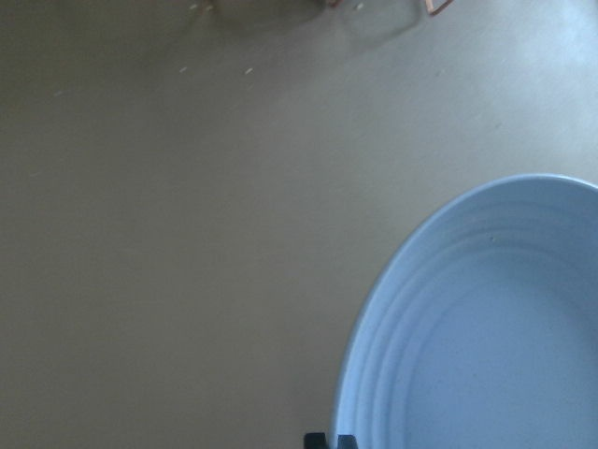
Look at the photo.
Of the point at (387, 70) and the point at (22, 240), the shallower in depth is the point at (22, 240).
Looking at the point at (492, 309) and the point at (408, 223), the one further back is the point at (408, 223).
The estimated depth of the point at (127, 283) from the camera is twenty-two centimetres.
